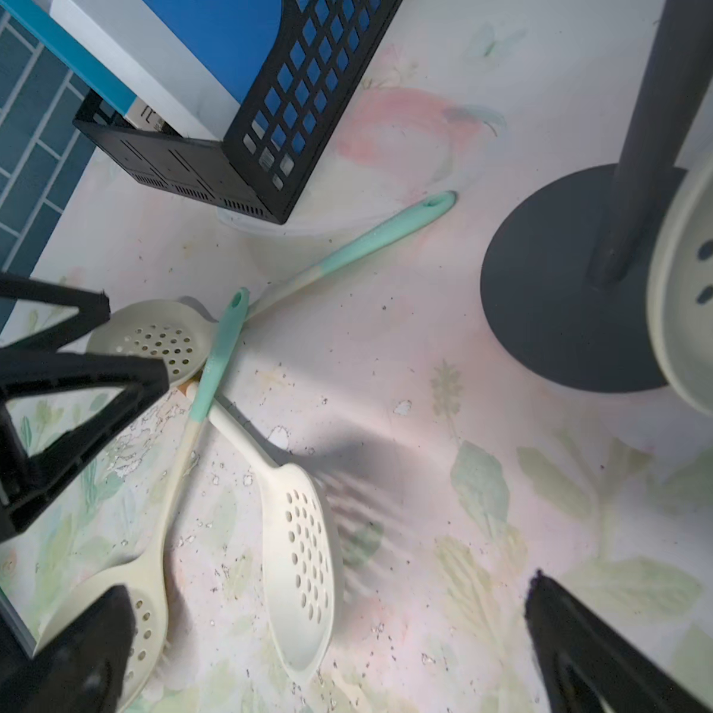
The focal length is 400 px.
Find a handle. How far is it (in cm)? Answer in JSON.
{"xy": [435, 206], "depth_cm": 30.0}
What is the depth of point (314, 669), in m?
0.202
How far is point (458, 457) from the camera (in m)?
0.251
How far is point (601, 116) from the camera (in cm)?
27.6
